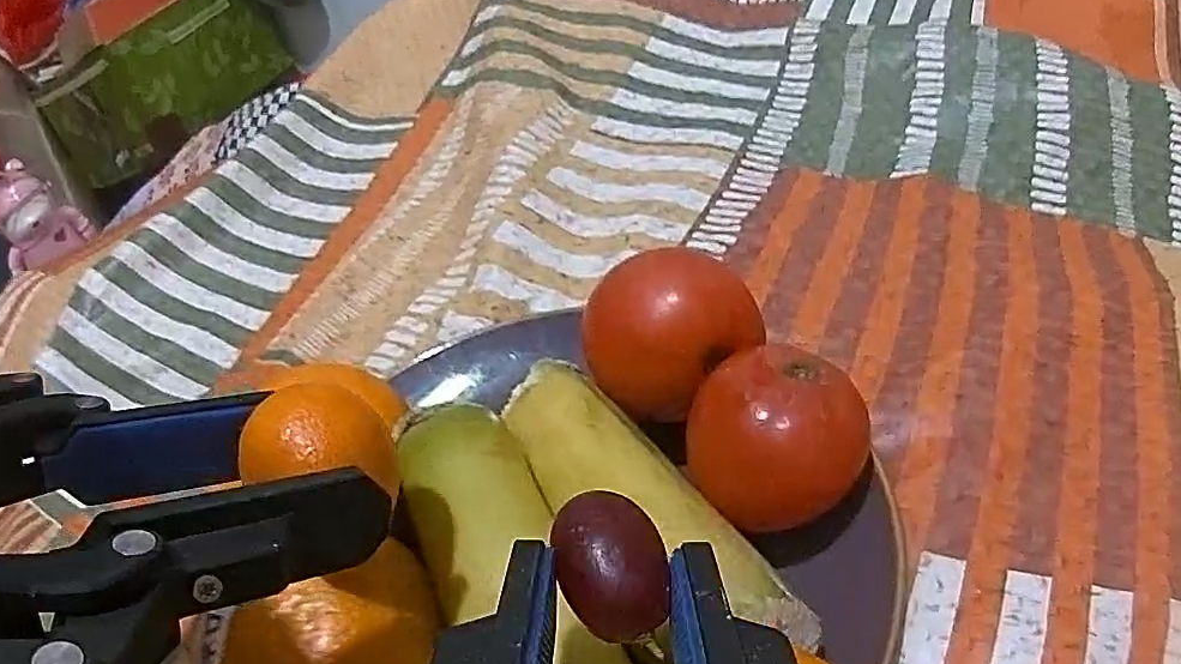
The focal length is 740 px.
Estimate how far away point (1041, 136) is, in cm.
28.0
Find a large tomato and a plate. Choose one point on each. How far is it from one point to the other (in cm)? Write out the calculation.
Large tomato: pixel (781, 429), depth: about 16.5 cm
Plate: pixel (841, 565), depth: about 17.0 cm
Offset in the image plane: about 3.8 cm
Depth offset = 17.0 - 16.5 = 0.5 cm
Distance = sqrt(offset in the image plane^2 + depth offset^2) = sqrt(3.8^2 + 0.5^2) = 3.8 cm
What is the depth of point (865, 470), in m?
0.18
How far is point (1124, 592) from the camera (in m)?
0.15
